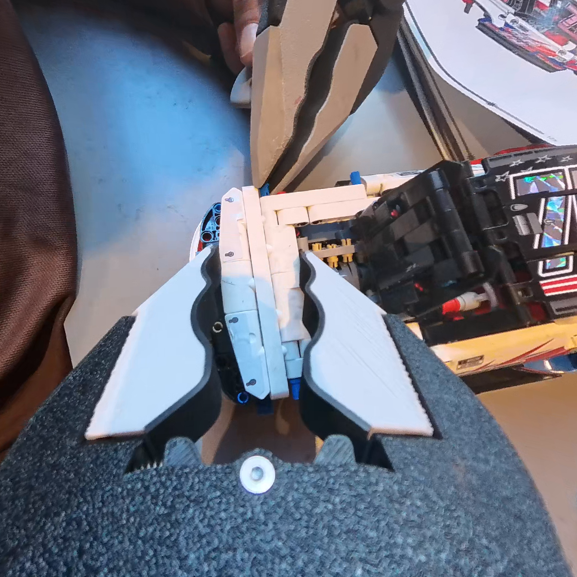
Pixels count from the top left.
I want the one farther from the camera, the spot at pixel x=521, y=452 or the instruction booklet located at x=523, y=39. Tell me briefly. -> the instruction booklet located at x=523, y=39
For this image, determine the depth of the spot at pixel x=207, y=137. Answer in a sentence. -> The depth is 8.3 inches.
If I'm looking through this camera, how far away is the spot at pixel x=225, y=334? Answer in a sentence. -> The spot at pixel x=225, y=334 sits about 5.7 inches away.
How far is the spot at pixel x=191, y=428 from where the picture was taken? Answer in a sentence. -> I'd say 2.7 inches.
